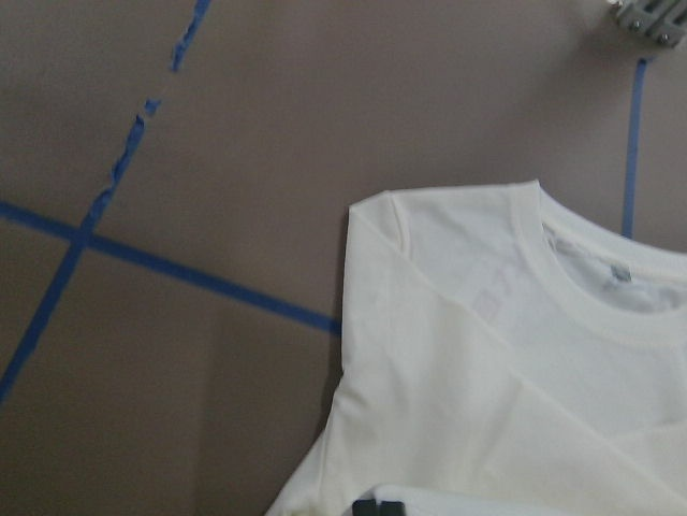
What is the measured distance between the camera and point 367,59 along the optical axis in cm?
43.1

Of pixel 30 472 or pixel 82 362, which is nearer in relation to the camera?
pixel 30 472

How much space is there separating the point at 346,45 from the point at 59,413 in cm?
35.2

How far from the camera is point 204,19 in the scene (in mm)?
414

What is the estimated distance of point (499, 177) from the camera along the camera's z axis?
410 millimetres

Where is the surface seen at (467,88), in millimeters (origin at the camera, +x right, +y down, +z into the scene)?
(109, -151, 440)

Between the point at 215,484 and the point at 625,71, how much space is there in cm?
50.9

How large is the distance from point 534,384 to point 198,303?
232mm

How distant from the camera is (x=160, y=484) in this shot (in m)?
0.283

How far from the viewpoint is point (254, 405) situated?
0.308 m

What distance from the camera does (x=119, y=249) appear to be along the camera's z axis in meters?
0.329

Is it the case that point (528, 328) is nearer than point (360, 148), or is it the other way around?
point (528, 328)

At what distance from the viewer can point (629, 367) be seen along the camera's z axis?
0.364 meters

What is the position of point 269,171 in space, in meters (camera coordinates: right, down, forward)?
(-0.055, -0.067, 0.372)

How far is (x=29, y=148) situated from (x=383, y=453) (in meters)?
0.313

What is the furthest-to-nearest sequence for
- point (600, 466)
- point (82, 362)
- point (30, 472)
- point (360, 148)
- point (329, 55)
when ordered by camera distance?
point (329, 55)
point (360, 148)
point (600, 466)
point (82, 362)
point (30, 472)

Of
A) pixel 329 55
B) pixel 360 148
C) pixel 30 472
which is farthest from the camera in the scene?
pixel 329 55

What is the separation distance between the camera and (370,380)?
32.3 cm

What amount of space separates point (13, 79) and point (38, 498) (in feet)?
0.942

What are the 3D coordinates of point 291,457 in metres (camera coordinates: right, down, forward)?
(-0.032, 0.118, 0.300)

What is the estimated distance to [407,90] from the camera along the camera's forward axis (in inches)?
16.77

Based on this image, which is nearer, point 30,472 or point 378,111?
point 30,472

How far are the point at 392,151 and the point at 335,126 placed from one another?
5.0 cm
